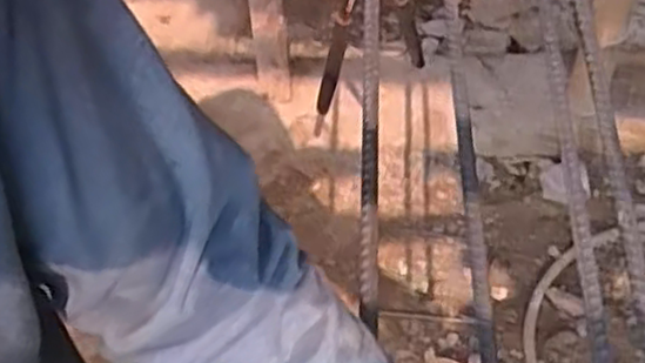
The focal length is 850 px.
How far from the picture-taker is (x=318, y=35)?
1.88m

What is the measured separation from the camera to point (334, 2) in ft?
6.31

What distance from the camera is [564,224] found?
1.58 metres

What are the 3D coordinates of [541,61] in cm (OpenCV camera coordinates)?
(46.5, -25.4, 176.7)

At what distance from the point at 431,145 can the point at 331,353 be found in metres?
1.33

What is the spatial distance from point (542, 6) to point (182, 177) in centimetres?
162.1

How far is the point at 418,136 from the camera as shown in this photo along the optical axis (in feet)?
5.61

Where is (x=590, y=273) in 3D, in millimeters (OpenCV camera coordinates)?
(179, 61, 563)

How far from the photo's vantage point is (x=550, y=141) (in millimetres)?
1667

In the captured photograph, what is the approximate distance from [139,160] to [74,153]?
33mm

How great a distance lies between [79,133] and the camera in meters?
0.31

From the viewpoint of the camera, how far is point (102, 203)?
12.79 inches

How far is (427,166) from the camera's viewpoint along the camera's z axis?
5.575 ft

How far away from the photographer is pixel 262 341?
390 millimetres

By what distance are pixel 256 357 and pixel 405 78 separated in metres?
1.40

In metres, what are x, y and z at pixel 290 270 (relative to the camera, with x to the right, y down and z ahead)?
(-0.014, 0.041, 0.399)

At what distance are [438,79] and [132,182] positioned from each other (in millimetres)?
1485

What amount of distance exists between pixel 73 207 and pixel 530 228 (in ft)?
4.52
